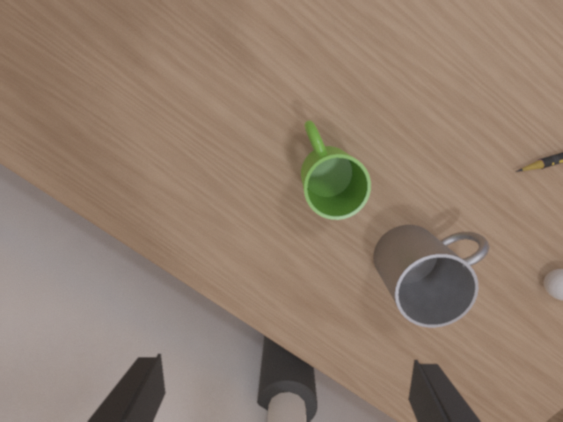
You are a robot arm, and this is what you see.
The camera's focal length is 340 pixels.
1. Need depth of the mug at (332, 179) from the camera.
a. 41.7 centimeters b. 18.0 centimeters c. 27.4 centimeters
a. 41.7 centimeters
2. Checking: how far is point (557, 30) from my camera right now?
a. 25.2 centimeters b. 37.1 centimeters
b. 37.1 centimeters
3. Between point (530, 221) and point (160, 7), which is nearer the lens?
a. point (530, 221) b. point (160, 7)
b. point (160, 7)
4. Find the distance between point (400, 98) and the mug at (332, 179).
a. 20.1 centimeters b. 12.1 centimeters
b. 12.1 centimeters
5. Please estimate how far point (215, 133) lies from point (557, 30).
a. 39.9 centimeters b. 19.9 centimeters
a. 39.9 centimeters
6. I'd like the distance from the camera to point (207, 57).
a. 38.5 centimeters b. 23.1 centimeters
a. 38.5 centimeters
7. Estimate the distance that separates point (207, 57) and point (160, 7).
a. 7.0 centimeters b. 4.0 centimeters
a. 7.0 centimeters
